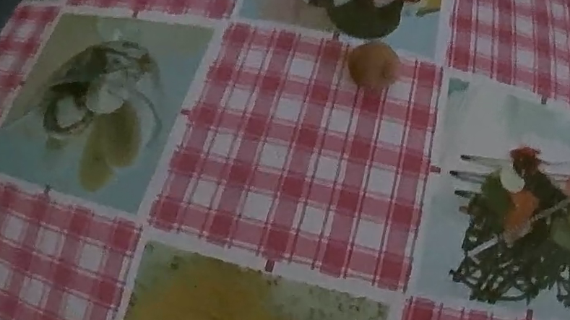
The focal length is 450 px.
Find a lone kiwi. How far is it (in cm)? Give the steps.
Pixel: (373, 64)
Opposite edges: (363, 44), (385, 88)
Apparent size = √((385 − 363)² + (88 − 44)²) = 49 px
Physical size ≈ 2.4 cm
Depth = focal length × physical size / apparent size = 450 × 2.4 / 49 = 22.0 cm
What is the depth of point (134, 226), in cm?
20.1
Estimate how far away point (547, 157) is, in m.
0.206
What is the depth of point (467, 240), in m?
0.194
